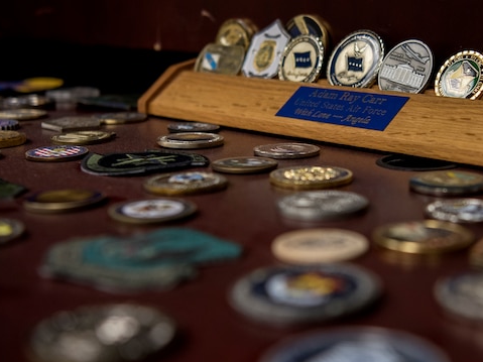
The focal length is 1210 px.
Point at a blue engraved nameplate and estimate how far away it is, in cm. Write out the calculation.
Position in the image: (343, 107)
Edges: (283, 105), (398, 110)
Span in the image = sqrt((398 - 283)^2 + (110 - 105)^2) = 115 px
Real span: about 6.3 cm
Distance = focal length * real span / span in the image = 1210 * 6.3 / 115 = 66.3 cm
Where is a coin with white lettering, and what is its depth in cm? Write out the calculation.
Position in the image: (356, 59)
Edges: (335, 85), (377, 34)
Span in the image = sqrt((377 - 335)^2 + (85 - 34)^2) = 66 px
Real span: about 3.8 cm
Distance = focal length * real span / span in the image = 1210 * 3.8 / 66 = 69.7 cm
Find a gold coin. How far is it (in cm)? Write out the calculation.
Position in the image: (311, 176)
Edges: (270, 177), (353, 175)
Span in the image = sqrt((353 - 270)^2 + (177 - 175)^2) = 83 px
Real span: about 3.8 cm
Distance = focal length * real span / span in the image = 1210 * 3.8 / 83 = 55.4 cm
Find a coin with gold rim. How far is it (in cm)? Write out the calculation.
Position in the image: (423, 236)
Edges: (371, 236), (474, 237)
Span in the image = sqrt((474 - 371)^2 + (237 - 236)^2) = 103 px
Real span: about 4.0 cm
Distance = focal length * real span / span in the image = 1210 * 4.0 / 103 = 47.0 cm
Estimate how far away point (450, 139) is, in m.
0.598
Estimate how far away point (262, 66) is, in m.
0.744
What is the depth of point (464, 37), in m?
0.663
